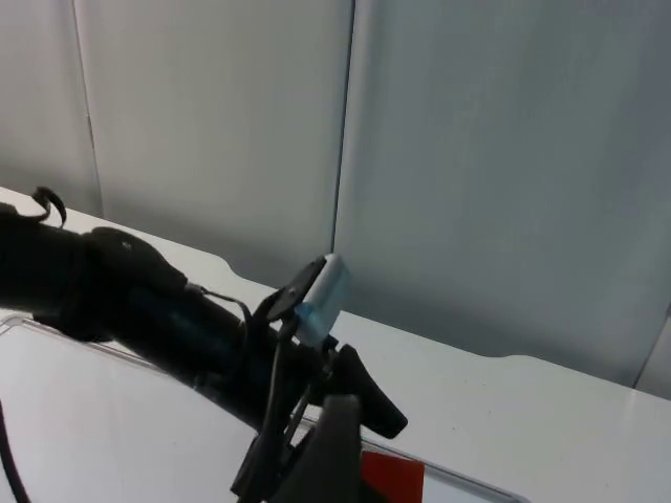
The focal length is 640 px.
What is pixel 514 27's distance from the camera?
1.999 feet

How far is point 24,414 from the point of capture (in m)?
0.61

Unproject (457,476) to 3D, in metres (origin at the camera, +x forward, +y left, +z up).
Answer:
(0.598, -0.115, -0.192)

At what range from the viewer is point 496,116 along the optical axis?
659mm

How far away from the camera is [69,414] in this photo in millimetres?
616

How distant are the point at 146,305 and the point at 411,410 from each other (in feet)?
1.18

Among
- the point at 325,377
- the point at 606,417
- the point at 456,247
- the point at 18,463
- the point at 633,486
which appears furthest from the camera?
the point at 456,247

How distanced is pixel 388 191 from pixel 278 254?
0.21 m

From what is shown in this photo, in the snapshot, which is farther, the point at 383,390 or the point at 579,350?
the point at 579,350

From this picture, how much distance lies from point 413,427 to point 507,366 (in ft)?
0.53

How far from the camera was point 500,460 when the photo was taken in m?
0.62

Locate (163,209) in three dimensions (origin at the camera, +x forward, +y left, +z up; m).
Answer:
(0.945, 0.253, 0.090)

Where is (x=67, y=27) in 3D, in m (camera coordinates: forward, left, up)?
(0.844, 0.349, 0.318)

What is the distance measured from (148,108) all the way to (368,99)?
324 millimetres

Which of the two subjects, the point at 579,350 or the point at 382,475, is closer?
the point at 382,475

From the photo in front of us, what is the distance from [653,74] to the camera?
581 mm

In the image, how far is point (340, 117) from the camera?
0.74m

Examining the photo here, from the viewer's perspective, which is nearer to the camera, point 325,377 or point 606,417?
point 325,377

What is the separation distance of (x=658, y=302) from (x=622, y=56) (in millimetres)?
268

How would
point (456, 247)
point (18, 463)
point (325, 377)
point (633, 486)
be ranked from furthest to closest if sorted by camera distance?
point (456, 247), point (633, 486), point (18, 463), point (325, 377)

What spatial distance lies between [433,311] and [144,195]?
45.9 centimetres

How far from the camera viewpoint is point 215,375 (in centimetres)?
39.6

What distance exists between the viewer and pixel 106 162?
948mm
